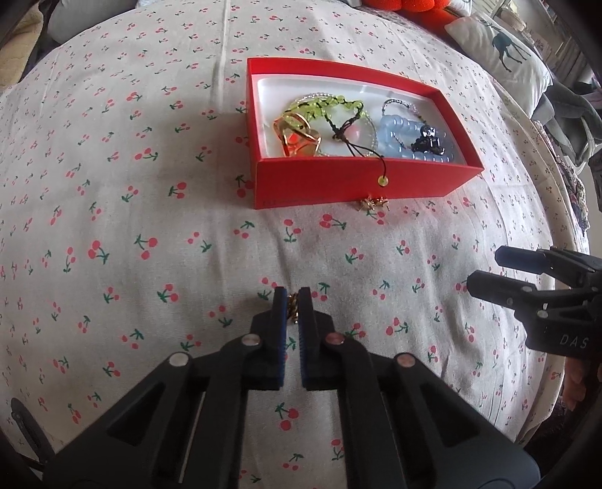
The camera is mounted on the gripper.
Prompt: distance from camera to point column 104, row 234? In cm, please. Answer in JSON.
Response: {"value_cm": 11.2}

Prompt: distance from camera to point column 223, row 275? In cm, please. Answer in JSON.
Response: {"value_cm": 12.6}

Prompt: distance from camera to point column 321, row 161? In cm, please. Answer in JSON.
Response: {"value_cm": 10.6}

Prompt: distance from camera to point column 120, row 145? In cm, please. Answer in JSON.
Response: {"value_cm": 13.5}

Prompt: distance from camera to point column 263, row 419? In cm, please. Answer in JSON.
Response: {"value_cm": 9.9}

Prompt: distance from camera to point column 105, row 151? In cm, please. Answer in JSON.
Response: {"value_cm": 13.1}

